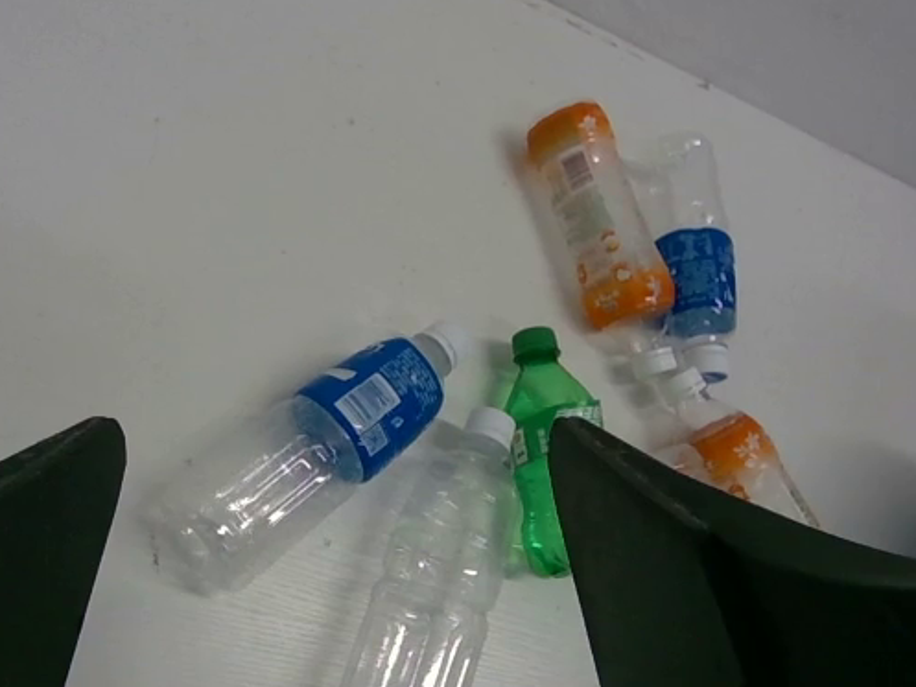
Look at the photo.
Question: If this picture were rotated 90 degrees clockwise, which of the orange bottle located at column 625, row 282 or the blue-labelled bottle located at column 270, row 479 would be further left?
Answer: the blue-labelled bottle

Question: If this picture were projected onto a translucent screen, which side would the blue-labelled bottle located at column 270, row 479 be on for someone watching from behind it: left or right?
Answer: right

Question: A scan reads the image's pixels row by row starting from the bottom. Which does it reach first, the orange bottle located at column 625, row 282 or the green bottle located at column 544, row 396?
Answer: the green bottle

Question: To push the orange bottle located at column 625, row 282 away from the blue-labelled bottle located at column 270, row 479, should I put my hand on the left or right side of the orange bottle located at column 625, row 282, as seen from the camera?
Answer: left

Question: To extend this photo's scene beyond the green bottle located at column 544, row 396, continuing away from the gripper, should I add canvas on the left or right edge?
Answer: right

